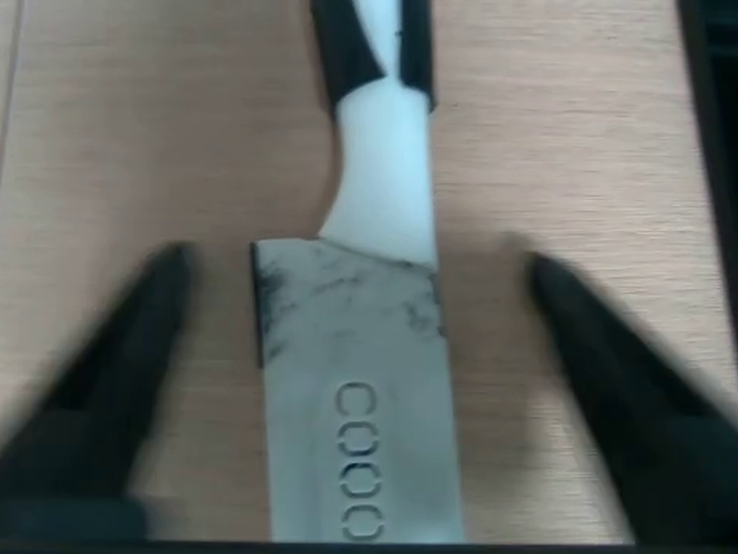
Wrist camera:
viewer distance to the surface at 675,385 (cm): 9.0
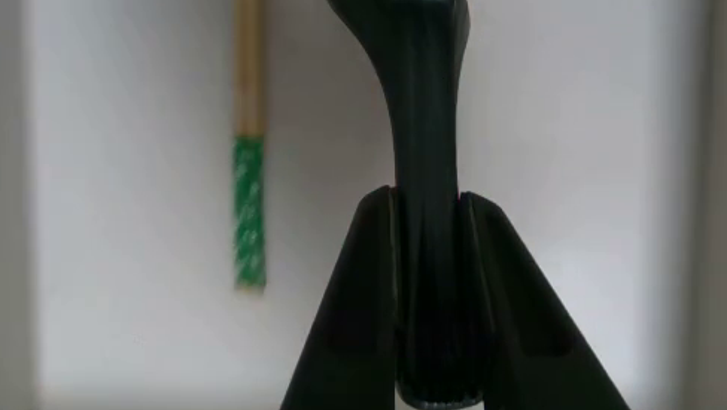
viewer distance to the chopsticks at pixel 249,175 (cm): 24.2
